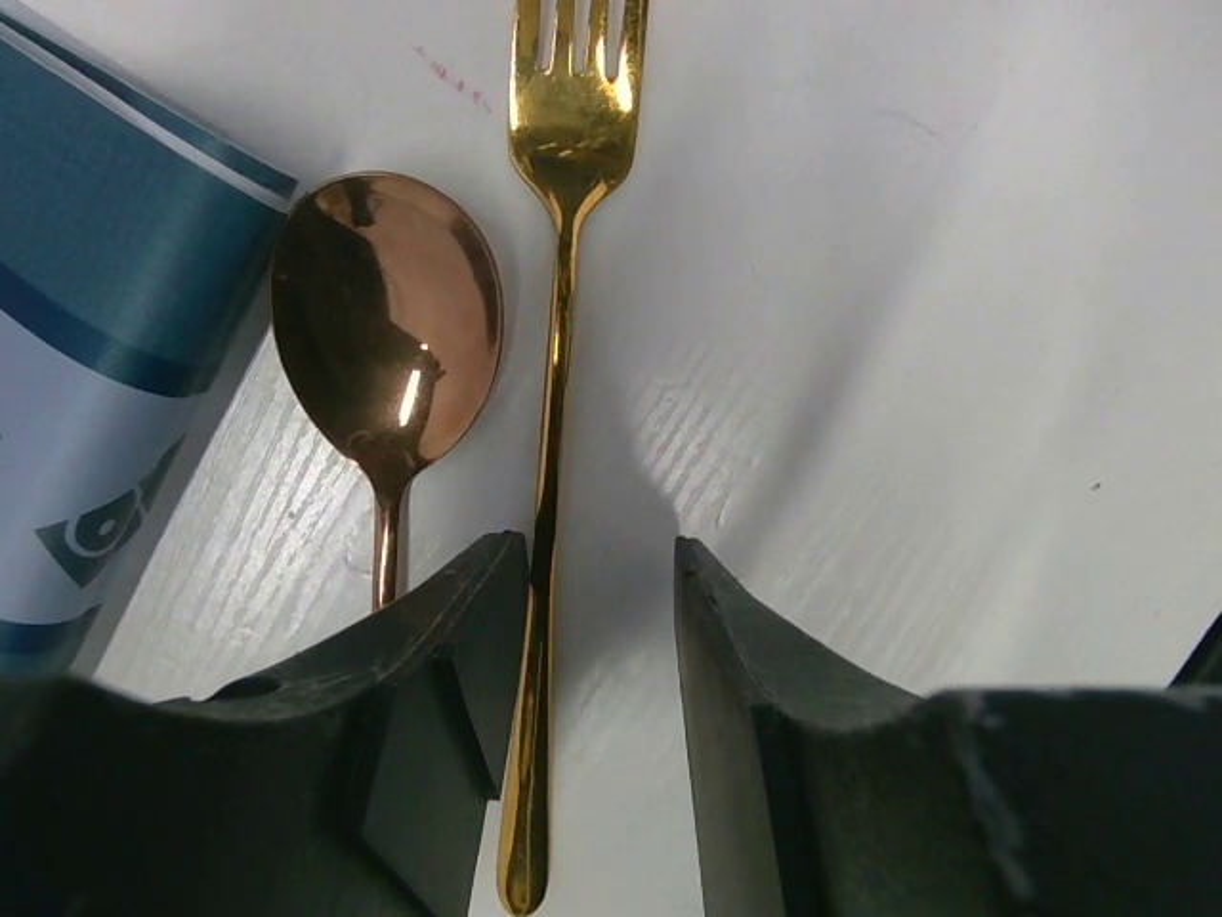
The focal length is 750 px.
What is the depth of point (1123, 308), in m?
0.158
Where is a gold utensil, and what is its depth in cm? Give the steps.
Location: (384, 272)
Edges: (309, 412), (500, 340)
Span in pixels = sqrt((500 - 309)^2 + (412 - 340)^2) = 204 px
Real span: about 3.6 cm
Distance from the camera = focal length * real span / span in pixels = 750 * 3.6 / 204 = 13.2 cm
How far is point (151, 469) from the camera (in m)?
0.124
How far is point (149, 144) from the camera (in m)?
0.110
